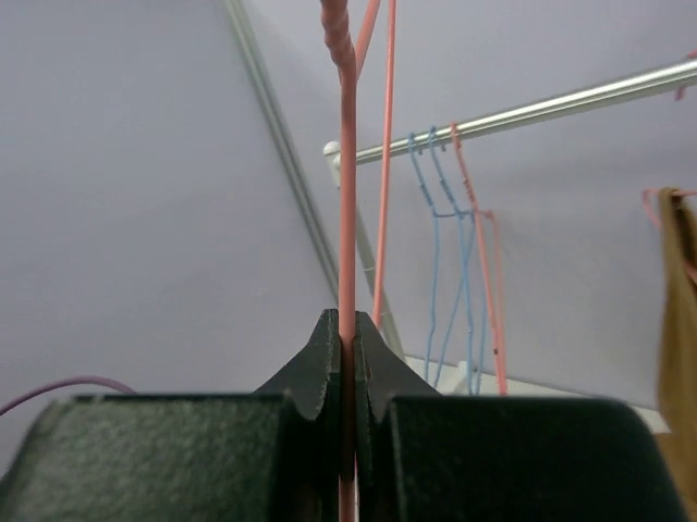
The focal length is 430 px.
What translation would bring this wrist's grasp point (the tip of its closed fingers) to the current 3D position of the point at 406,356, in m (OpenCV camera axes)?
(0.132, 0.200, 0.882)

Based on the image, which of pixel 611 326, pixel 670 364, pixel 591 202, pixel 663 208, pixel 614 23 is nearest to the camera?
pixel 663 208

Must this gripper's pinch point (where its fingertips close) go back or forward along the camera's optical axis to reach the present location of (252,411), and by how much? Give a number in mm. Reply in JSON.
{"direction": "back", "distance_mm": 116}

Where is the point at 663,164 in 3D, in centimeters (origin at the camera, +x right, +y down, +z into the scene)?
(37.1, -12.1, 50.3)

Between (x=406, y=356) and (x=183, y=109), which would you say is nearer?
(x=183, y=109)

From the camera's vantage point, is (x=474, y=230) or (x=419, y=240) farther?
(x=419, y=240)

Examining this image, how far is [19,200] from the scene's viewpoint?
66.0 centimetres

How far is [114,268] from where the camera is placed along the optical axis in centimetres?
75.7

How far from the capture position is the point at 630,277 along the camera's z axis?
59.5cm

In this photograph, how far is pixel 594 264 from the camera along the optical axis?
0.62 meters

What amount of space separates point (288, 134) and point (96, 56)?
14.96 inches

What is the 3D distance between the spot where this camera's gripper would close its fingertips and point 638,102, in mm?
517

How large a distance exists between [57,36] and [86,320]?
471mm

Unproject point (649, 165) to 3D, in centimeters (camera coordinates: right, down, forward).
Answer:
(36.2, -12.2, 51.4)

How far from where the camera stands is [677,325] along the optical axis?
452mm

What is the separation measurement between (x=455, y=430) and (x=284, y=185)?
99.1 cm

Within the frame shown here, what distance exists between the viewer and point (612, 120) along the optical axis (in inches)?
20.28

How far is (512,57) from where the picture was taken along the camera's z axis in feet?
1.81

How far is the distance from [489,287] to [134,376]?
0.67 m

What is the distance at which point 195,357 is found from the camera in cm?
86.2

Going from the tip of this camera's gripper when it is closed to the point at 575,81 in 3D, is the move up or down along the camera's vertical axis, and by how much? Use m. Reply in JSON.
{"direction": "up", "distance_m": 0.246}

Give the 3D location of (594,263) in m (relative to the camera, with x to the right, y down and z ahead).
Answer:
(0.354, -0.003, 0.620)

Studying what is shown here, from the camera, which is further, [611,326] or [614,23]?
[611,326]

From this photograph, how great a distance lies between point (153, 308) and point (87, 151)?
0.30m

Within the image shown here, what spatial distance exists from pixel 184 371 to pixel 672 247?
817mm

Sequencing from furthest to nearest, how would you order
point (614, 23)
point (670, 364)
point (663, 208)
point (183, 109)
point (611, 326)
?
point (183, 109)
point (611, 326)
point (670, 364)
point (614, 23)
point (663, 208)

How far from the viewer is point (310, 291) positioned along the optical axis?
3.448 feet
